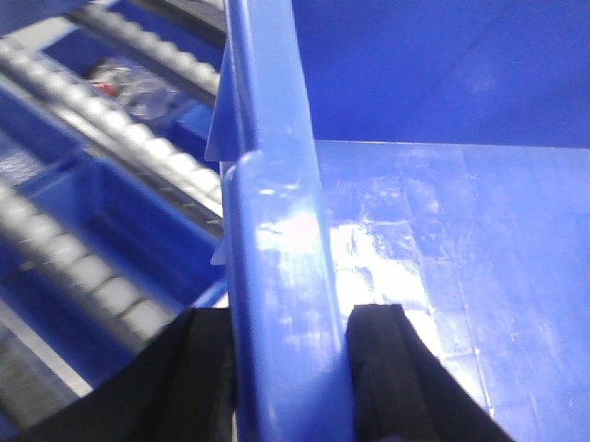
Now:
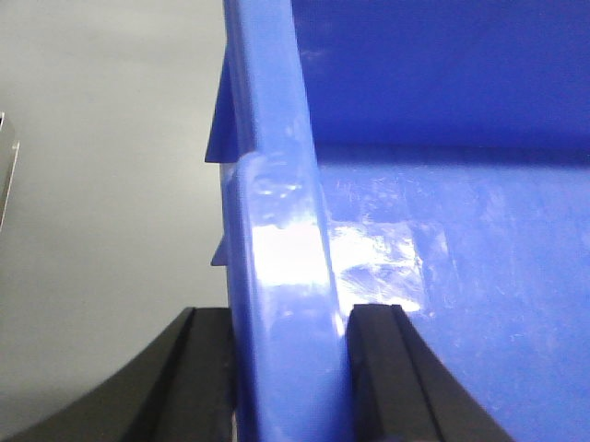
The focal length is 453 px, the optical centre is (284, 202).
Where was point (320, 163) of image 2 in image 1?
[320, 161]
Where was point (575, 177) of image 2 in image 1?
[577, 176]
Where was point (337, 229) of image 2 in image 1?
[337, 228]
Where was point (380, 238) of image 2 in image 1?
[380, 237]
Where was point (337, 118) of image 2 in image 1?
[338, 116]
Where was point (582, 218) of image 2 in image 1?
[584, 218]
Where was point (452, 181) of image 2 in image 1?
[453, 180]
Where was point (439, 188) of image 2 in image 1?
[440, 187]
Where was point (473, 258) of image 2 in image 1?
[474, 257]
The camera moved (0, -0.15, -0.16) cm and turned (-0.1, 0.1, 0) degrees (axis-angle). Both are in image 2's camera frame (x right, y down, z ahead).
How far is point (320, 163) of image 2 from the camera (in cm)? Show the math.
In image 1: (320, 161)
Lens distortion: small
Without the rotation = (320, 161) rotated by (0.1, -0.1, 0) degrees = (319, 160)
Disparity in y = 160 - 163 = -3 px, too small to triangulate
Estimated depth: about 35.7 cm
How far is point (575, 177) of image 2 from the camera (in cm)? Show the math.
In image 1: (577, 176)
Lens distortion: small
Without the rotation = (577, 176) rotated by (0.1, -0.1, 0) degrees = (576, 175)
Disparity in y = 175 - 177 = -2 px, too small to triangulate
Estimated depth: about 36.3 cm
